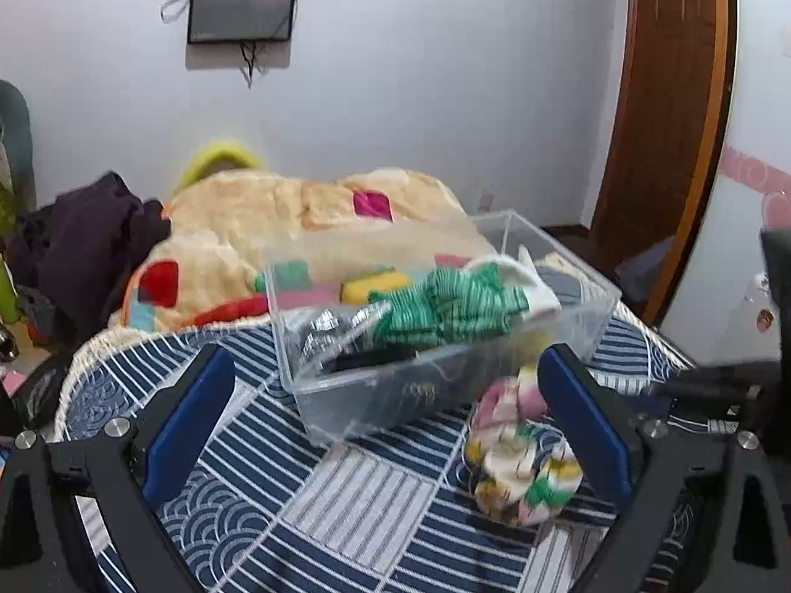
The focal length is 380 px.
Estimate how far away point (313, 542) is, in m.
0.164
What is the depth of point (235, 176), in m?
0.800
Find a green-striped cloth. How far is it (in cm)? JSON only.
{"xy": [453, 306], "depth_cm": 23.1}
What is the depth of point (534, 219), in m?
2.159
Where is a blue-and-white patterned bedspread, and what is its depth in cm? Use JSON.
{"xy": [364, 540], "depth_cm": 16.8}
